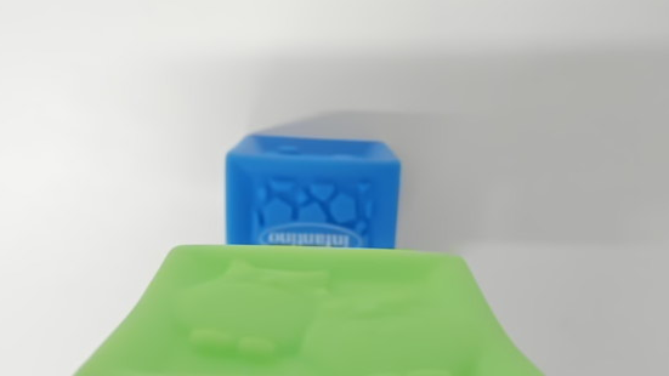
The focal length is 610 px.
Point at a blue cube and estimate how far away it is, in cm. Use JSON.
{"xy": [298, 192], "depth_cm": 19.1}
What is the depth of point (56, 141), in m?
0.237
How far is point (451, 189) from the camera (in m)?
0.240
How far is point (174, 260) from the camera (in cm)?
10.1
